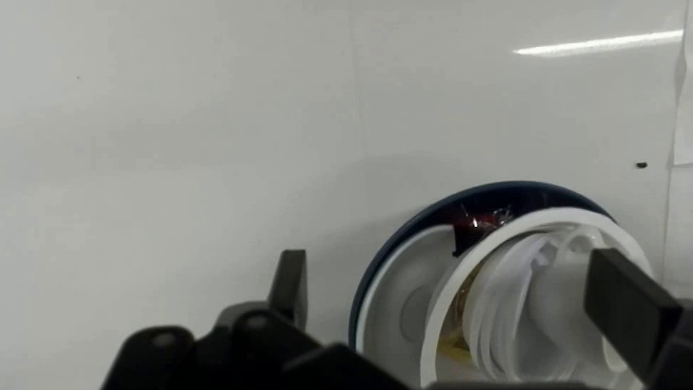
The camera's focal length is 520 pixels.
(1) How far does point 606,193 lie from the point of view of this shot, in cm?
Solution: Its depth is about 35.8 cm.
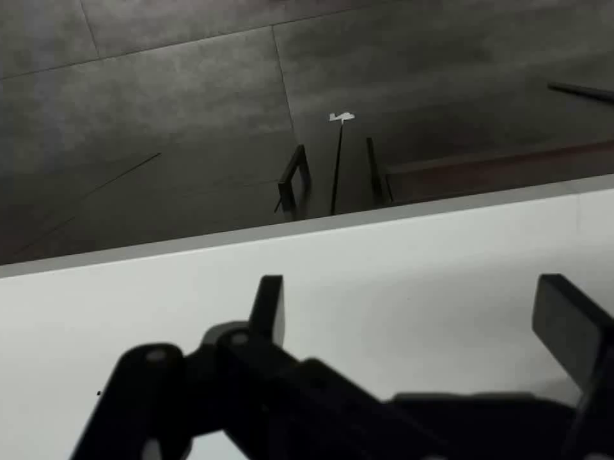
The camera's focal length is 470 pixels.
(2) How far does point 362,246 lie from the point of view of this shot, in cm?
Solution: Its depth is about 43.2 cm.
